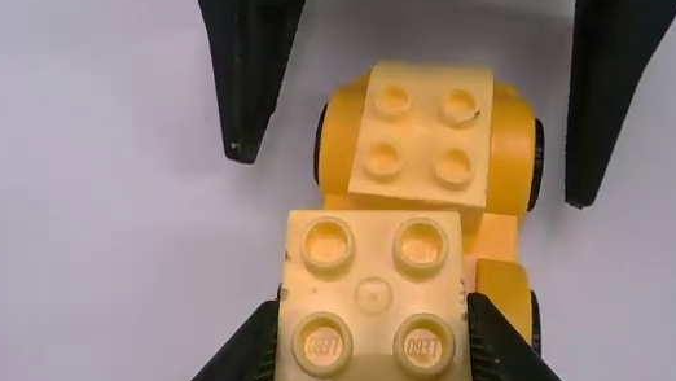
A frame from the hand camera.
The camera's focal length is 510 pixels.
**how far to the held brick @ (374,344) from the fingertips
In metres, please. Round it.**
0.01 m

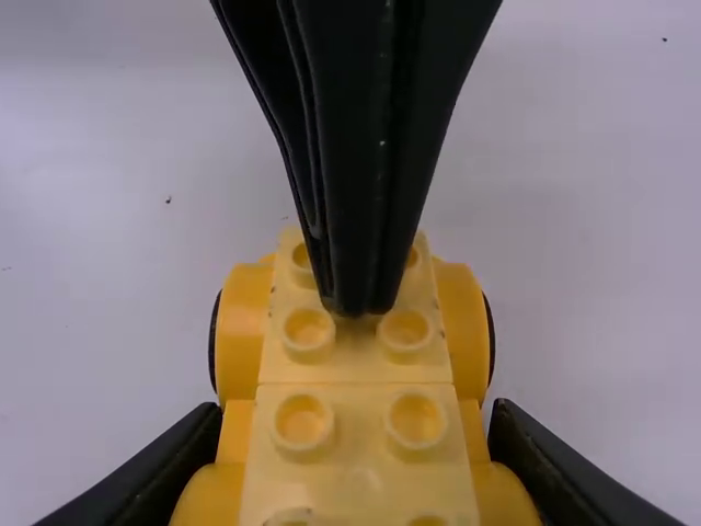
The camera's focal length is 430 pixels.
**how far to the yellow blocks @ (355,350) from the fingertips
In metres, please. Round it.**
0.03 m

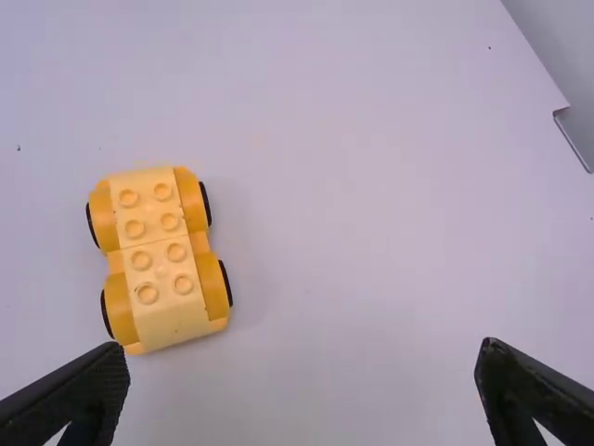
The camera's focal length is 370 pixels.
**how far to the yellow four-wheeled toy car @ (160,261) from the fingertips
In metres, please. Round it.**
0.10 m

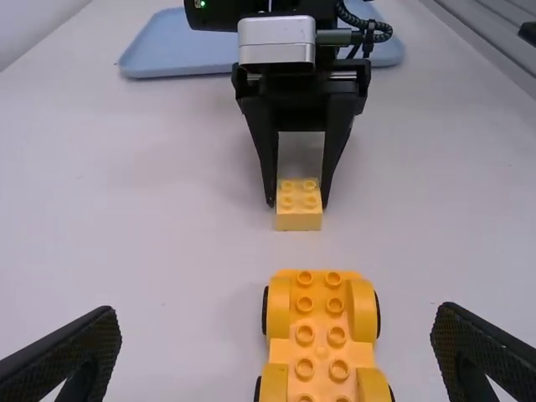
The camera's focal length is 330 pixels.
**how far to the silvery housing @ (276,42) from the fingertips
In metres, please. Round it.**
0.14 m

